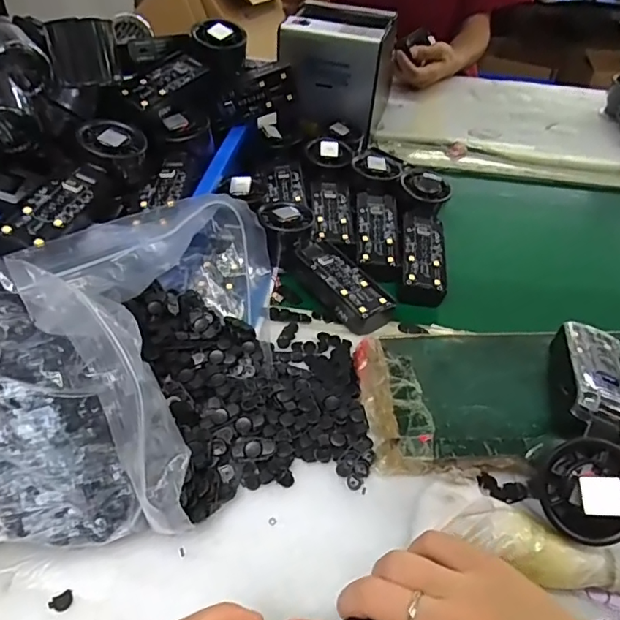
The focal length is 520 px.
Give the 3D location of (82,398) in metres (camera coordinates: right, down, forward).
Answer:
(-0.130, 0.051, 0.296)

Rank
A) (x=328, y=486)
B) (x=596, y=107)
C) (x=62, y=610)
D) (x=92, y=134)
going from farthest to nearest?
(x=596, y=107)
(x=92, y=134)
(x=328, y=486)
(x=62, y=610)

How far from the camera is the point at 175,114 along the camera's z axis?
1.705 ft

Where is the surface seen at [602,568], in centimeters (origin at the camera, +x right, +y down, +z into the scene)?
(16.6, 14.7, 29.3)

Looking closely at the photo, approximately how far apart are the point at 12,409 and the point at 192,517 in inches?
4.72

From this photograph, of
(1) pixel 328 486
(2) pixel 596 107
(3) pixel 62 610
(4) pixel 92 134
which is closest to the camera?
(3) pixel 62 610

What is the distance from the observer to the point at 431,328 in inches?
18.42

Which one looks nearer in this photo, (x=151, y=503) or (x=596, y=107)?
(x=151, y=503)

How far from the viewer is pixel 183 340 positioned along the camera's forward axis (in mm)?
398

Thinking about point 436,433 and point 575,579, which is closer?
point 575,579

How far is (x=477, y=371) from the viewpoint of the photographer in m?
0.400

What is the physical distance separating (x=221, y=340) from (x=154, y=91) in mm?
275

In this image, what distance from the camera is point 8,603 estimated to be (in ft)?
0.947

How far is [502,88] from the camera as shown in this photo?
889 millimetres

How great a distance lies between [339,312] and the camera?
454mm

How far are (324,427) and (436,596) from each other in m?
0.146

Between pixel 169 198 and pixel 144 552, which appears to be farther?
pixel 169 198

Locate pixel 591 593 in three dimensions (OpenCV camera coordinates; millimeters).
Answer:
(165, 166, 303)

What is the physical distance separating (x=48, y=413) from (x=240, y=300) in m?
0.191

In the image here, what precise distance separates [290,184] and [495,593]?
1.478 ft

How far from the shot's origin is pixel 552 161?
0.705m

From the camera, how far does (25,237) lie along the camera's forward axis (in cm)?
37.9
